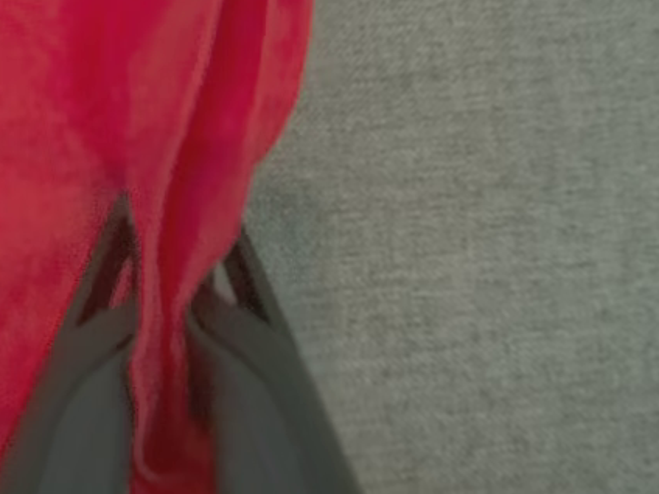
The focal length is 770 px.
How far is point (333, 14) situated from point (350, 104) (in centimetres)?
1.5

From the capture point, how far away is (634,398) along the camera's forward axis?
140mm

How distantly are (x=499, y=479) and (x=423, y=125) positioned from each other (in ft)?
0.185

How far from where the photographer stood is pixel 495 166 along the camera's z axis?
0.133m

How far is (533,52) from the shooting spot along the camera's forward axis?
135mm

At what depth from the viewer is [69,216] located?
0.351ft

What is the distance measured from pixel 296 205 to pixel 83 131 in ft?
0.118

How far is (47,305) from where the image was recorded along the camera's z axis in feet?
0.350

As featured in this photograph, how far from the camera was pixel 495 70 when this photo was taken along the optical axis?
0.437 feet

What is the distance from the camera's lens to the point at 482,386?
0.133 metres

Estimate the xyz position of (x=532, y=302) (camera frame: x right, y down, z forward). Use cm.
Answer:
(3.1, 0.8, 13.5)

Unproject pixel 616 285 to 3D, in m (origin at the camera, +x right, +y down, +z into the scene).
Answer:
(0.045, 0.005, 0.139)

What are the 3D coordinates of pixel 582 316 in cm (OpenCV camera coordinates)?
(3.9, 1.0, 13.7)

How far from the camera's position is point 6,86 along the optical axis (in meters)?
0.105

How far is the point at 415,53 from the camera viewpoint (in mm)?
129
